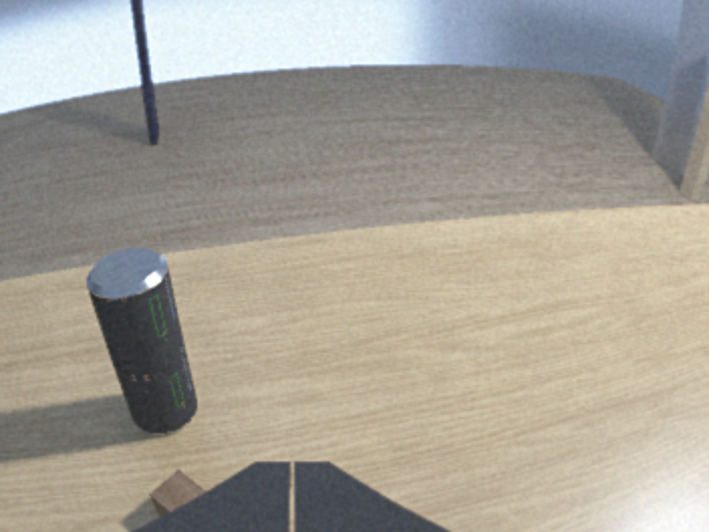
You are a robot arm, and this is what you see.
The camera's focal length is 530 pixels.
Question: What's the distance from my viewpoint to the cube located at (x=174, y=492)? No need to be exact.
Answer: roughly 29 cm

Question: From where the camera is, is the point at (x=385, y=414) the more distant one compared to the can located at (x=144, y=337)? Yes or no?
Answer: yes

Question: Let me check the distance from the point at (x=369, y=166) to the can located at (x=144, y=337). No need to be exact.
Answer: roughly 218 cm

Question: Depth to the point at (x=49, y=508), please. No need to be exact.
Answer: roughly 29 cm

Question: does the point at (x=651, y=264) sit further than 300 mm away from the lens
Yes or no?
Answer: yes

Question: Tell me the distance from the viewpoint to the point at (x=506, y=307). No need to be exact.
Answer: roughly 50 cm

